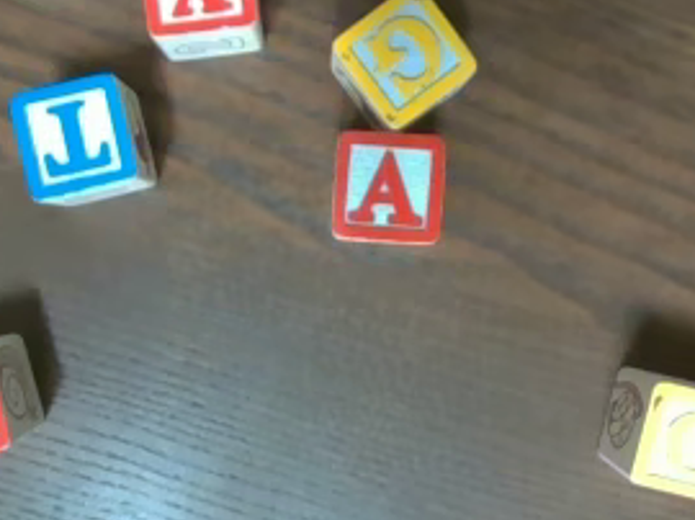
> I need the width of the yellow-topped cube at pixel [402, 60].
Approximately 32 millimetres.
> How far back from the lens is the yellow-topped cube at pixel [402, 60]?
Roughly 229 millimetres from the viewpoint.
